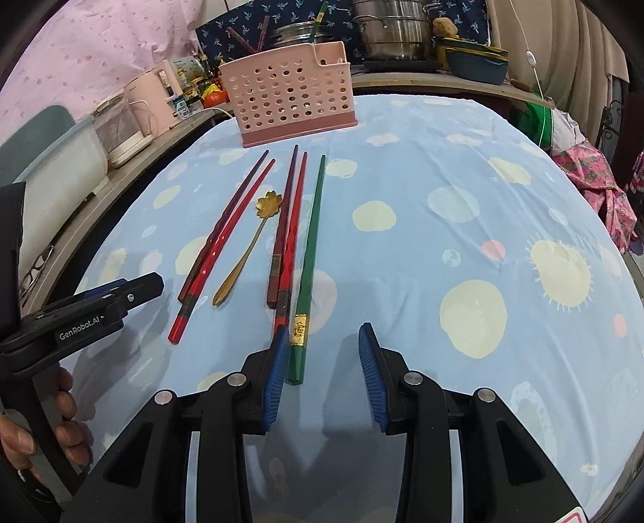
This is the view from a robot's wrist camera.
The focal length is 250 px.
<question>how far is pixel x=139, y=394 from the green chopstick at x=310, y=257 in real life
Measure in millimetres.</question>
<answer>Around 160 mm</answer>
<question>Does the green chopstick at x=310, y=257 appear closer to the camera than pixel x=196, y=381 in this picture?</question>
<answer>No</answer>
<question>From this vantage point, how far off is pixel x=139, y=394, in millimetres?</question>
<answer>Around 123 mm</answer>
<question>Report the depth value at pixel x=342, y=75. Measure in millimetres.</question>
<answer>Around 278 mm</answer>
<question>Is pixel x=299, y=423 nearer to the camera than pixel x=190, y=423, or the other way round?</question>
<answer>Pixel x=190, y=423</answer>
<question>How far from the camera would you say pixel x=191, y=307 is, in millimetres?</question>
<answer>Around 164 mm</answer>
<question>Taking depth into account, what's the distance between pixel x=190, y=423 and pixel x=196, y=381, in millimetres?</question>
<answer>Around 75 mm</answer>
